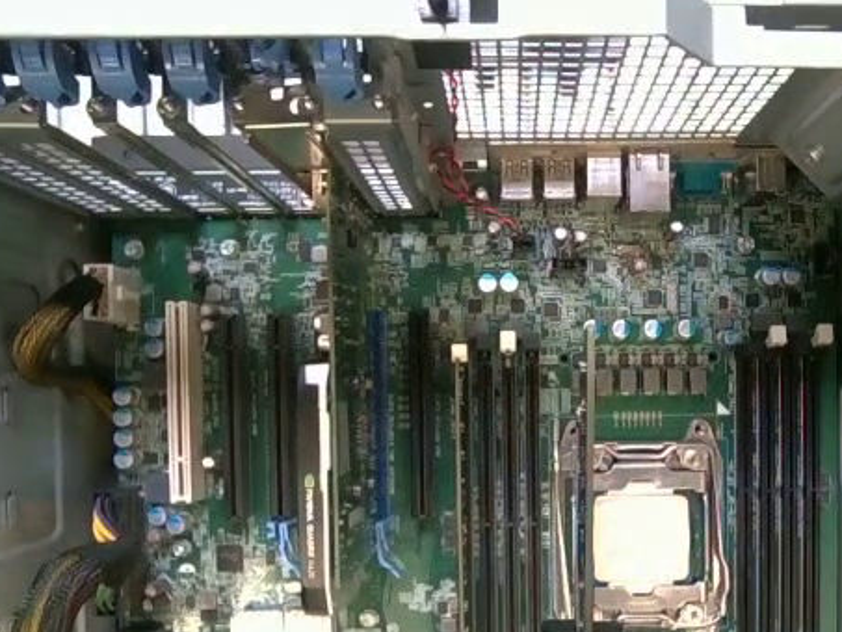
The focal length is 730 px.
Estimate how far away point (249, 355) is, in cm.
32.3
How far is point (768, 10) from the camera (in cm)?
19.1
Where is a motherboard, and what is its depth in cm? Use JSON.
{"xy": [365, 402], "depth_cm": 29.5}
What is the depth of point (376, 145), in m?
0.23
